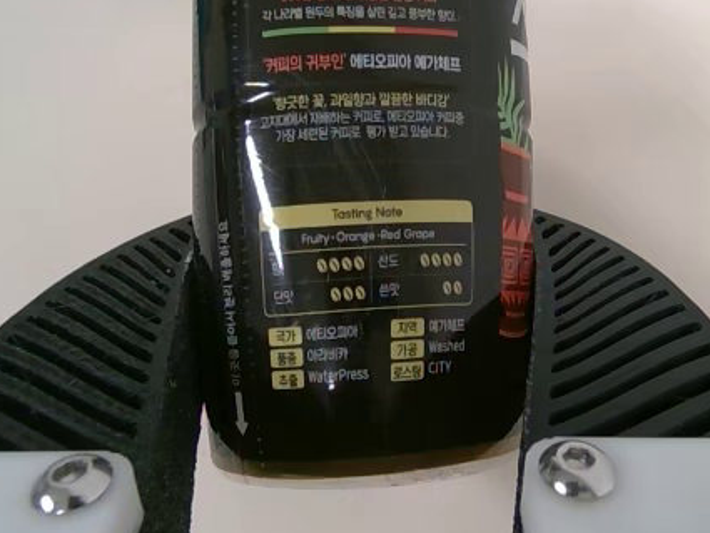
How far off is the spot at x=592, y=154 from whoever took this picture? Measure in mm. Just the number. 233
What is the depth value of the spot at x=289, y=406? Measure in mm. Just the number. 97
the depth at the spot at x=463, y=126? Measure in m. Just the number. 0.098
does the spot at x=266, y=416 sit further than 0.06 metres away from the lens yep
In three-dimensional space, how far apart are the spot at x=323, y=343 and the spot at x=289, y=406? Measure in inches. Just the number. 0.4
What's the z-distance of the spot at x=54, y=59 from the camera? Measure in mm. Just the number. 292
